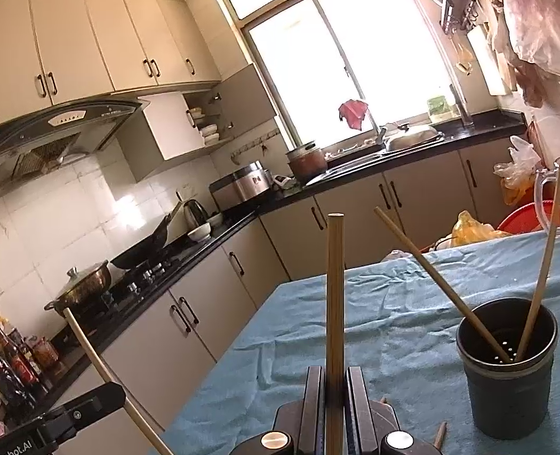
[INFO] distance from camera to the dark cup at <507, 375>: 6.3 inches
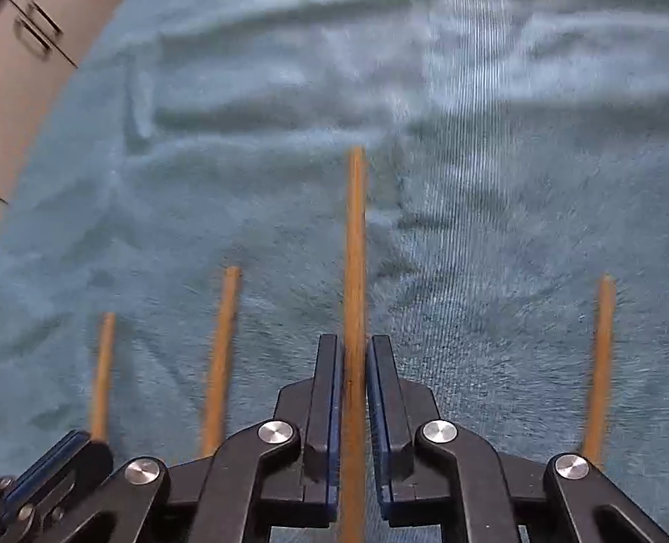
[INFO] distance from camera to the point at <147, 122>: 9.1 inches
